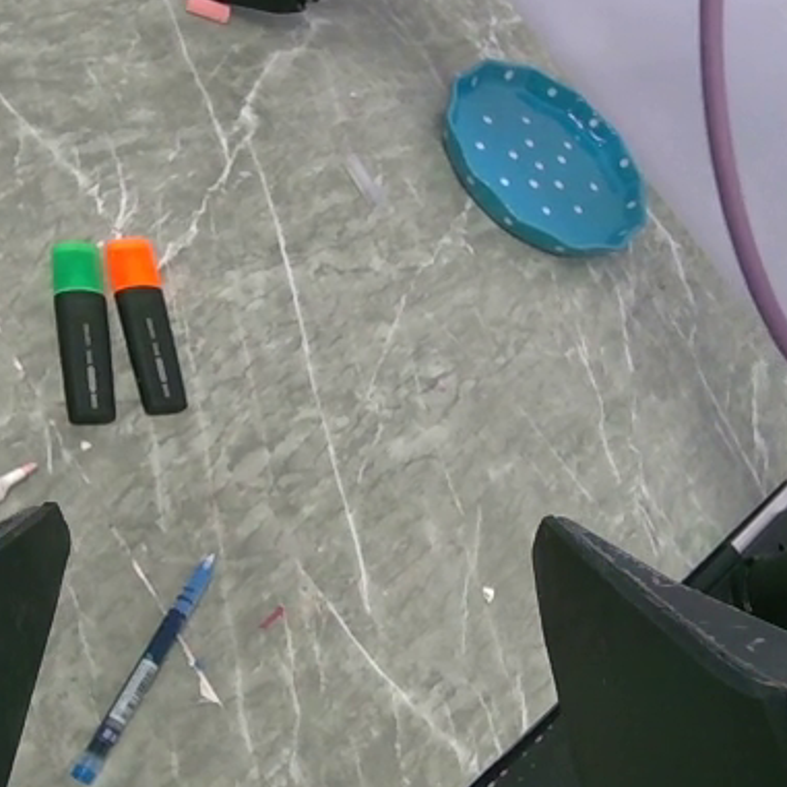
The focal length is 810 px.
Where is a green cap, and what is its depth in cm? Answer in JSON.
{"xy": [75, 259], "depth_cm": 44.0}
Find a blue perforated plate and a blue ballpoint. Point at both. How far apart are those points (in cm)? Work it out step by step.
Blue perforated plate: at (538, 160), depth: about 67.3 cm
Blue ballpoint: at (116, 719), depth: about 35.8 cm
Difference in the image plane: about 44.6 cm
Depth difference = 67.3 - 35.8 = 31.5 cm
Total distance = sqrt(difference in the image plane^2 + depth difference^2) = sqrt(44.6^2 + 31.5^2) = 54.6 cm
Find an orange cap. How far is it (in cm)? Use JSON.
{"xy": [131, 255], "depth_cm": 45.8}
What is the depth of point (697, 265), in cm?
72.2
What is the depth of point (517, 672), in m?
0.464
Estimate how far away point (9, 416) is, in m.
0.405
